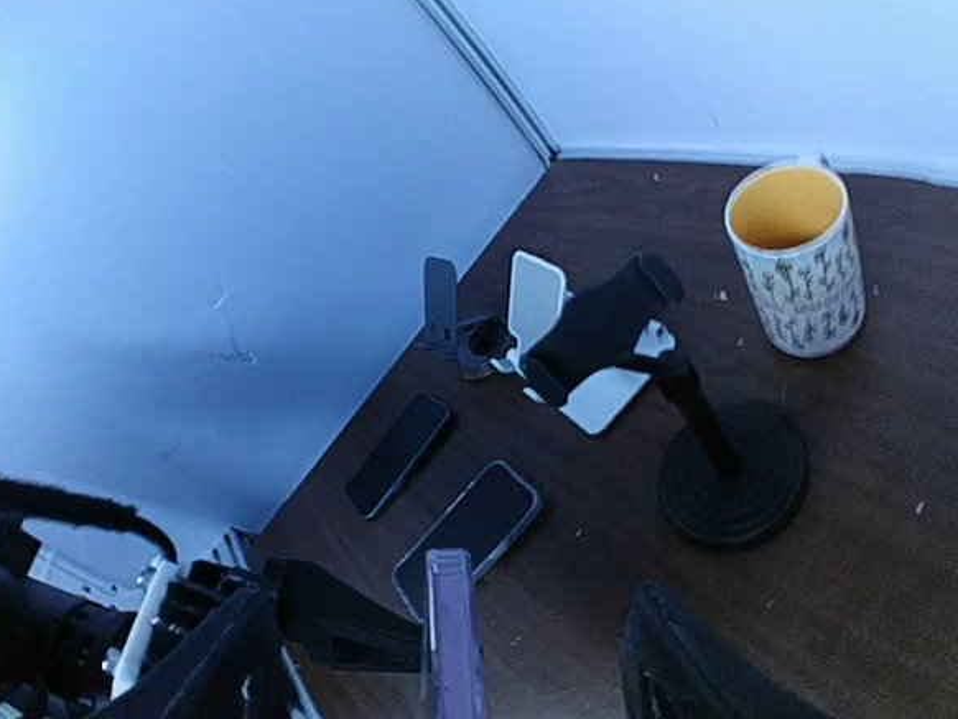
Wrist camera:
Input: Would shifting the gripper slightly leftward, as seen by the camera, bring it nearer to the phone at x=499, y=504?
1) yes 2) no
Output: 2
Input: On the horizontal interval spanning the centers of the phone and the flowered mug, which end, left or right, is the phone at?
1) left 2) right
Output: 1
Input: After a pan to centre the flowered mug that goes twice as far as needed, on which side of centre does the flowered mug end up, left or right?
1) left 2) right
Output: 1
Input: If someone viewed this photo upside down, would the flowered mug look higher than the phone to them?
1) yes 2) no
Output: 2
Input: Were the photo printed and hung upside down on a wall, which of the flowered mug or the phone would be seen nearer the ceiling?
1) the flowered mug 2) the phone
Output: 2
